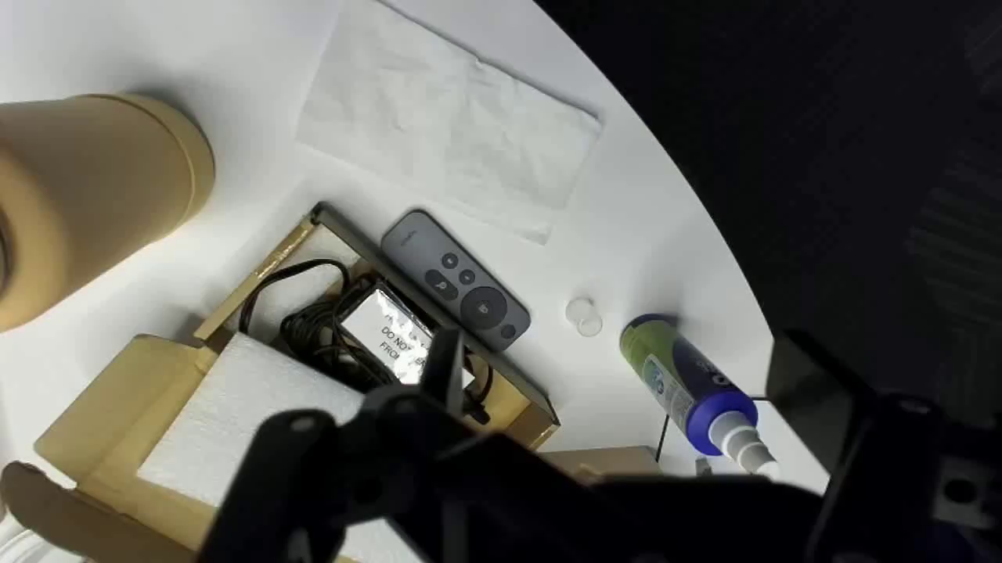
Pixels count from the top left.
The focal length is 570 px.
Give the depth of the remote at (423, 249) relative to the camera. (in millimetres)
around 449 millimetres
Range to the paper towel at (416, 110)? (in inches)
around 16.4 inches
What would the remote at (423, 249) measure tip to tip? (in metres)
around 0.138 metres
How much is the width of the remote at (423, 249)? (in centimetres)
around 4.4 centimetres
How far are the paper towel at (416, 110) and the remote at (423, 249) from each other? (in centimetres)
around 10.4 centimetres
